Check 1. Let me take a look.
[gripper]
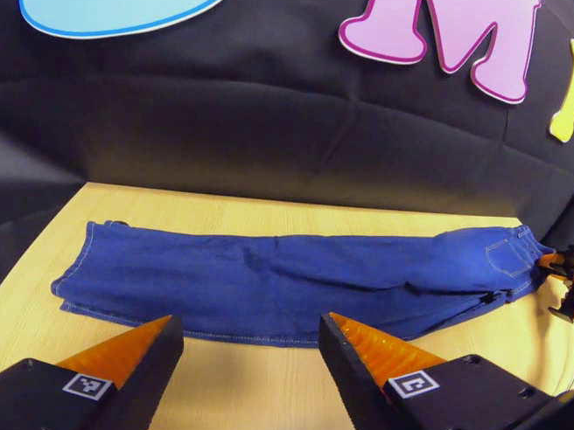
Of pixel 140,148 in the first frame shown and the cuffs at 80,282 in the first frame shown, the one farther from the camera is pixel 140,148 in the first frame shown.
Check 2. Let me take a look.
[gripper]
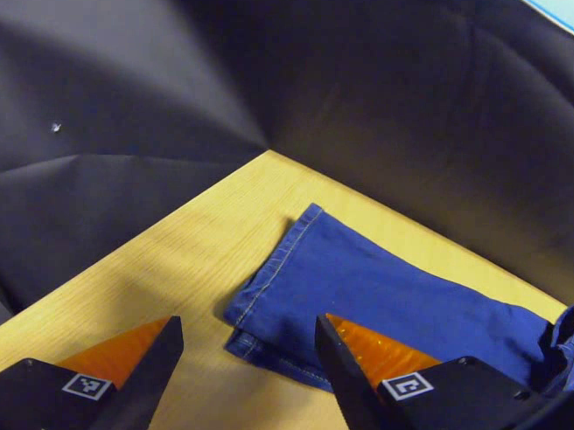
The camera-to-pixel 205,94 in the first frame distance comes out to 0.315 meters.
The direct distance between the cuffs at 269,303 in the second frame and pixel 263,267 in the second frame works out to 0.038 meters.
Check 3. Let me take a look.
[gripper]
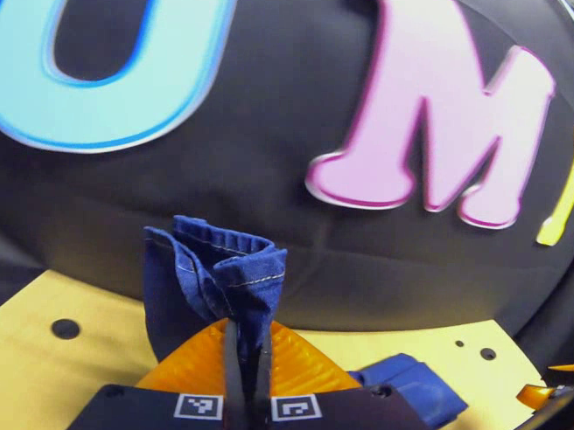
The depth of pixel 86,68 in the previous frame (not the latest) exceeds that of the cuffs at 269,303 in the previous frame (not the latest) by 0.042 meters.
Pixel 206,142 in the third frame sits 0.257 meters from the camera.
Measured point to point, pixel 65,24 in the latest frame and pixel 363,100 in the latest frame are 0.330 meters apart.
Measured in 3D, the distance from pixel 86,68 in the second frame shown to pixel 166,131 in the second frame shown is 0.157 meters.
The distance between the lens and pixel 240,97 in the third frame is 0.234 meters.
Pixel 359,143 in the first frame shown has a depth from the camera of 0.403 meters.
